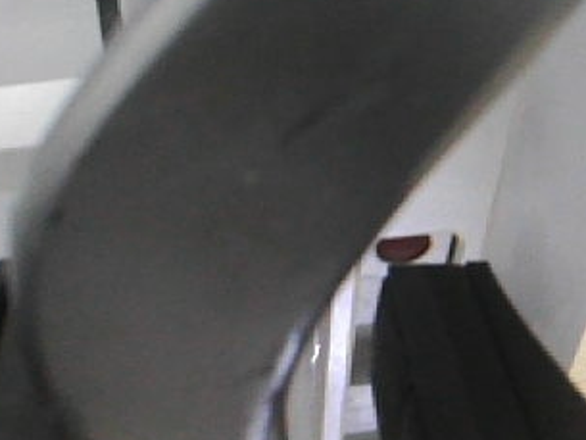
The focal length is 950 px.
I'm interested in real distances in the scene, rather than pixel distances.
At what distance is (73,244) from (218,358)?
0.015 metres

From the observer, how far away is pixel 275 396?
0.262 feet

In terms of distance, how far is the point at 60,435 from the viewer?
85mm

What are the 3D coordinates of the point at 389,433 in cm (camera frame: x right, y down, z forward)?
(1.0, 2.3, 10.8)

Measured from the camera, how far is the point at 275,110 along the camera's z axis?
0.060 m

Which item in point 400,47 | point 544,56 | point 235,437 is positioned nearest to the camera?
point 400,47

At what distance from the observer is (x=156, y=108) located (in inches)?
2.30

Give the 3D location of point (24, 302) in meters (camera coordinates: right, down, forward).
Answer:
(-0.020, 0.006, 0.071)

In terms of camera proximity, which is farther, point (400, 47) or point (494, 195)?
point (494, 195)

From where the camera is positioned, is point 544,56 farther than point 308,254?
Yes

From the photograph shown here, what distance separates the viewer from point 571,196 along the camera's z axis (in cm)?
21.4

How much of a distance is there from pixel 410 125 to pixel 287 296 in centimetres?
1.7

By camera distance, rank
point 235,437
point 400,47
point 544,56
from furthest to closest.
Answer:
point 544,56 → point 235,437 → point 400,47

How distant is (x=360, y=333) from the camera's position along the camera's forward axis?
10.17 inches

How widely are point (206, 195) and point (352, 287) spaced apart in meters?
0.185

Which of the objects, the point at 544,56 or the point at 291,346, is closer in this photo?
the point at 291,346

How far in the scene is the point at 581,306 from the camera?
237mm

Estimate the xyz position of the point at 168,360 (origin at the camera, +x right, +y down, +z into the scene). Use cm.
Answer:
(-0.9, 1.0, 7.4)

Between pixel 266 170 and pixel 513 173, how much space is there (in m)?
0.172

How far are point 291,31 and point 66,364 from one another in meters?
0.033

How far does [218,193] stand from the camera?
0.206 ft

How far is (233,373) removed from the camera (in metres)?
0.076
